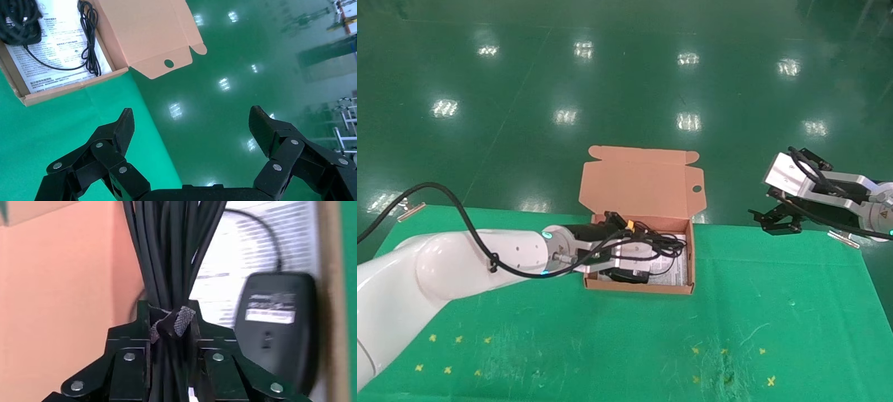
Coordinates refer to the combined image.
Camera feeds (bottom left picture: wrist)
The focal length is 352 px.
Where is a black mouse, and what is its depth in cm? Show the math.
Position in the image: (277, 328)
Edges: (238, 303), (318, 304)
Apparent span = √((318 - 238)² + (304 - 303)²) = 80 px
Physical span ≈ 5.1 cm
Depth = focal length · physical span / apparent span = 352 · 5.1 / 80 = 22.4 cm
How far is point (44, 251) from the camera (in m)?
0.359
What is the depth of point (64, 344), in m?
0.339
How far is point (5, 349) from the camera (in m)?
0.407
